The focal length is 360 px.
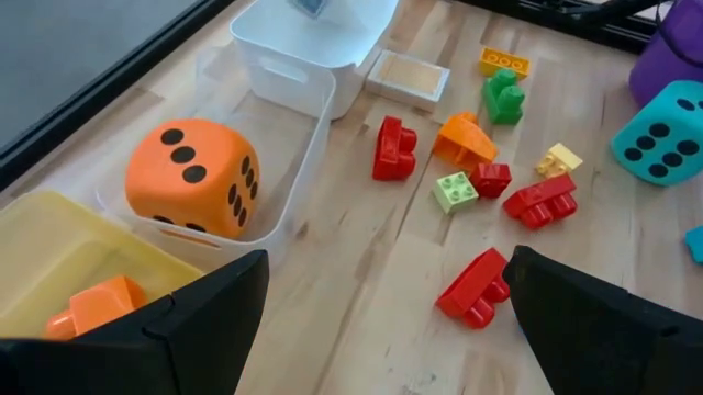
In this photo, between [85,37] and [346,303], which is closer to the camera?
[346,303]

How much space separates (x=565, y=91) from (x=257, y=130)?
1.337 feet

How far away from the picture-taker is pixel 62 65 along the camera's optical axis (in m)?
1.661

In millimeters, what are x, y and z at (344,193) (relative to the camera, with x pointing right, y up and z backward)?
(-10, 7, -364)

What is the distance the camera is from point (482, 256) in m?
0.304

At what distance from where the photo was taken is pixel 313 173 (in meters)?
0.374

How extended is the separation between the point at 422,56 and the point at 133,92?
0.370 metres

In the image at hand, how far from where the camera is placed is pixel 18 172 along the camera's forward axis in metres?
0.344

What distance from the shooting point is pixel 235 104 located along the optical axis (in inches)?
16.45

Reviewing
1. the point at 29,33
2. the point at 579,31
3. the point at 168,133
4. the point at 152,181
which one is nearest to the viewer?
the point at 152,181

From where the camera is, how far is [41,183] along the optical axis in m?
0.345

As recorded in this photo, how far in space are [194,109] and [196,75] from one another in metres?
0.060

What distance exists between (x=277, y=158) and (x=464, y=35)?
13.77 inches

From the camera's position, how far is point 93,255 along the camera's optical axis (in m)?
0.310

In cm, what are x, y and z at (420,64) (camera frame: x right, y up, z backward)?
(8.4, 17.5, -45.4)

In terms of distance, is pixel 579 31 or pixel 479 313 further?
pixel 579 31

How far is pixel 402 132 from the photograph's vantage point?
37.7 cm

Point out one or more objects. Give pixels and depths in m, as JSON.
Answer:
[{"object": "orange die", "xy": [199, 177], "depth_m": 0.260}]
